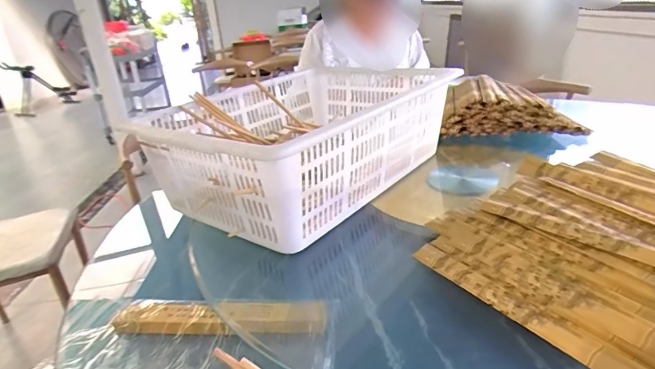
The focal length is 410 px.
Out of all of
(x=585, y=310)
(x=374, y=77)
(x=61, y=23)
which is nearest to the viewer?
(x=585, y=310)

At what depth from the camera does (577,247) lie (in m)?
0.427

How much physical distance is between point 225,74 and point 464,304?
8.020ft

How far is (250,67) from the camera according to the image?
212.4 centimetres

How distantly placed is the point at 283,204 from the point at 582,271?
327mm

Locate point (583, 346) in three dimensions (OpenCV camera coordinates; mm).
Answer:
(227, 143, 362)

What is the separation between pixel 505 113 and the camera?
0.823 meters

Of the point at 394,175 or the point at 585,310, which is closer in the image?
the point at 585,310

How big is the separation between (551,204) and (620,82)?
2069 millimetres

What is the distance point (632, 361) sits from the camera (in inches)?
13.34

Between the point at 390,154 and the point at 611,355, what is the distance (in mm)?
387

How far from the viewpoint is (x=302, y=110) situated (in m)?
0.893

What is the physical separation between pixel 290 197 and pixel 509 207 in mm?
265

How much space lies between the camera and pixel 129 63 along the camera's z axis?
2.154 metres

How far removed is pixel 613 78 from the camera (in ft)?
6.804

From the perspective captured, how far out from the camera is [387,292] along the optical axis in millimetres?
686

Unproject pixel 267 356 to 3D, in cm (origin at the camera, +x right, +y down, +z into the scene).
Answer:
(-6.1, 17.5, 41.8)

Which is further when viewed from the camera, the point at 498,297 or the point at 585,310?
the point at 498,297

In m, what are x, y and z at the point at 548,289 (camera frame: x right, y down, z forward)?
(0.222, 0.106, 0.411)

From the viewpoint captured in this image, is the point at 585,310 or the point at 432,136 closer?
the point at 585,310

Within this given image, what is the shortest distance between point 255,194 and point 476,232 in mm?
277

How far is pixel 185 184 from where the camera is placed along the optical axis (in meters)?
0.695

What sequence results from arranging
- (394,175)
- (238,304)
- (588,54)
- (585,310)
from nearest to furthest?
(585,310) < (238,304) < (394,175) < (588,54)
